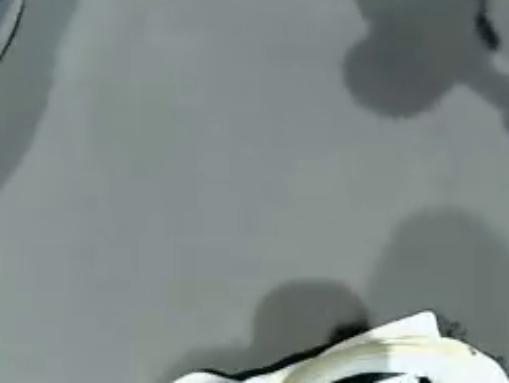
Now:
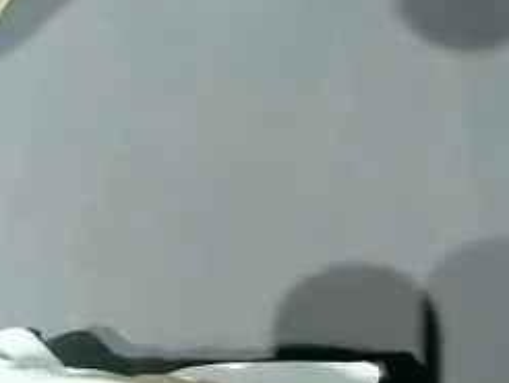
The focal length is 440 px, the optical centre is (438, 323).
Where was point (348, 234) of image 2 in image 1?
[371, 276]
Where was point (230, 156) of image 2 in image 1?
[261, 243]
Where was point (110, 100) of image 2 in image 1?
[126, 221]
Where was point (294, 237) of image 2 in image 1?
[334, 288]
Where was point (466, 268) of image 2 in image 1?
[455, 274]
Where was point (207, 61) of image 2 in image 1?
[205, 169]
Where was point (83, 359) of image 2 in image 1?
out of view
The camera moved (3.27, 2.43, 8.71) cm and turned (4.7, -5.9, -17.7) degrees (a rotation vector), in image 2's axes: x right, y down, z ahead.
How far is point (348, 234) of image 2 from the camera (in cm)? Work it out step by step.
Match in image 1: (371, 276)
Lens distortion: small
With the camera's turn undone = (371, 276) rotated by (-4.7, 5.9, 17.7) degrees = (428, 301)
Parallax in x = 428 − 348 = 80 px
Pixels from centre = 428 − 438 = -10 px
Depth = (focal length × move right − pixels from centre × move ahead) ÷ parallax = (440 × 3.27 − (-10) × 8.71) ÷ 80 = (1438.8 − (-87.1)) ÷ 80 = 1525.9 ÷ 80 = 19.1 cm
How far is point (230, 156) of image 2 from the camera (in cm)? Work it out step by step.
Match in image 1: (261, 243)
Lens distortion: too large to triangulate
Depth by eye ≈ 18.3 cm
